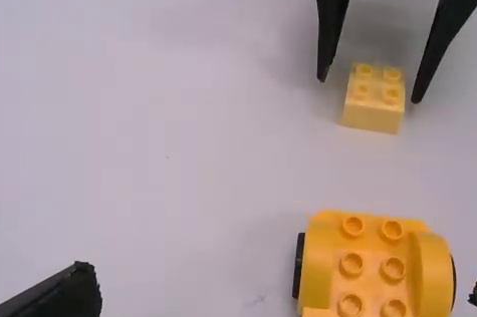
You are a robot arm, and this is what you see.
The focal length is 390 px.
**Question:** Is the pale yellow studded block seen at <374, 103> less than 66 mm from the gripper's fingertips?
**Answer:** Nope.

